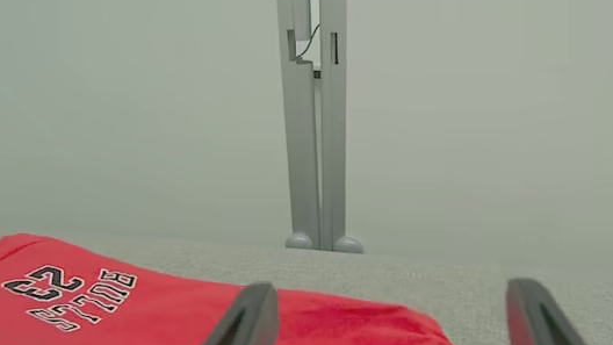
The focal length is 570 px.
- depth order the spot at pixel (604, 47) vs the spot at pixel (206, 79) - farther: The spot at pixel (206, 79).
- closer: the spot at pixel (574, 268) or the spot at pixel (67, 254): The spot at pixel (67, 254).
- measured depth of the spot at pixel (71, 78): 79 cm.
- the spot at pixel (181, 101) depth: 77 cm.
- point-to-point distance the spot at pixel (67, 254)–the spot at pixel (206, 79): 41 cm.
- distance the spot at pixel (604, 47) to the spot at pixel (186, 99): 50 cm.
